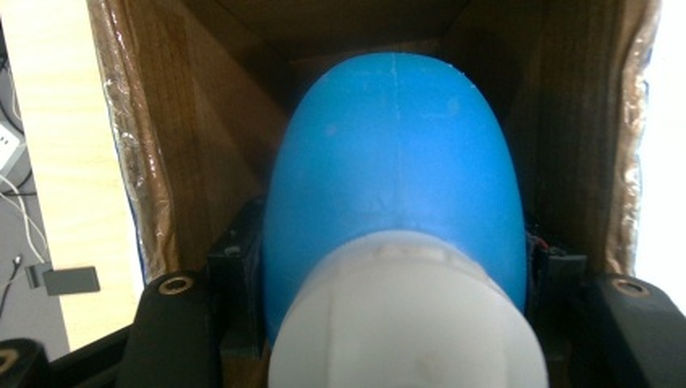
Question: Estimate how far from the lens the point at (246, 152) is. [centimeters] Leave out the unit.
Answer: 11.0

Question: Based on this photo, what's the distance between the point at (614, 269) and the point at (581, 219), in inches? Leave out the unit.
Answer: 0.4

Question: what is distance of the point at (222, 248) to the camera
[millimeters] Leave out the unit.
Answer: 73

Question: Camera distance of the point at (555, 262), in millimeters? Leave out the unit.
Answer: 67

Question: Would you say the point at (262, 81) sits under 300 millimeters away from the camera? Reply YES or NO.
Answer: YES

